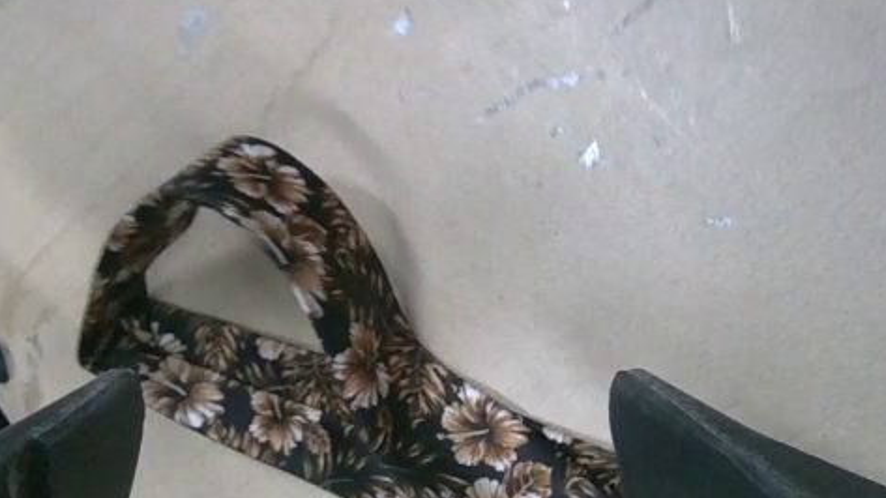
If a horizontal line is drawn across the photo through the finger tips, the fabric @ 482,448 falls below it.
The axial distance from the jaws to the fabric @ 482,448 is 1.0 in.
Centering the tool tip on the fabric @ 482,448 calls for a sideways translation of 1.1 in to the right.
